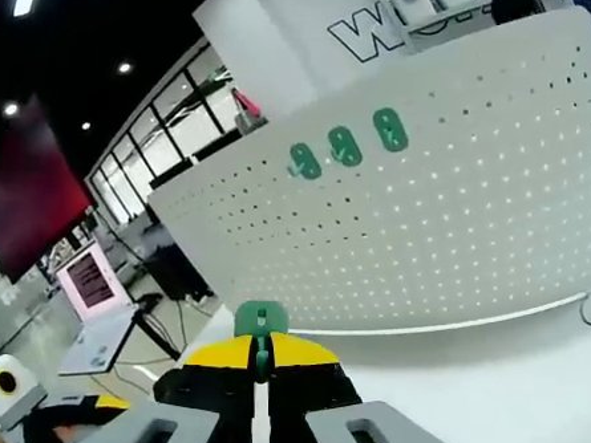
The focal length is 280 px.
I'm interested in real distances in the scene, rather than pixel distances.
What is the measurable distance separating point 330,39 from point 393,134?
2.539 m

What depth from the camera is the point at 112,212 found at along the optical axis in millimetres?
5317

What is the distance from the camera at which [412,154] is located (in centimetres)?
25.8

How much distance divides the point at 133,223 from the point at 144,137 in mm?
1701

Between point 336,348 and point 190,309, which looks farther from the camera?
point 190,309

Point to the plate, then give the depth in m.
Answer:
(457, 208), 0.269 m

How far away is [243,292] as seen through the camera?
0.530 meters

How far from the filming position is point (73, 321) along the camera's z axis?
299.6 centimetres

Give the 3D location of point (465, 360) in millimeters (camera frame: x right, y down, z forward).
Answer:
(244, 195, 306)

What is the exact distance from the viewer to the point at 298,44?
2297 millimetres

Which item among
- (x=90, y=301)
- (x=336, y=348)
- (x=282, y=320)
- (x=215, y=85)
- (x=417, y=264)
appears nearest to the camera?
(x=282, y=320)

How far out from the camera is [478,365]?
0.939 ft

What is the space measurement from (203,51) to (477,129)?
3919 millimetres

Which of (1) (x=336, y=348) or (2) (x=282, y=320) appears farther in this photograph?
(1) (x=336, y=348)

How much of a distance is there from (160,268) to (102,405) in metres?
2.603

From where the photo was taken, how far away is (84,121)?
353.5 cm

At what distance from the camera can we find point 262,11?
202.3 centimetres

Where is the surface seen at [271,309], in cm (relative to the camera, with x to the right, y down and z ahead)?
(-1.1, 4.2, 12.7)
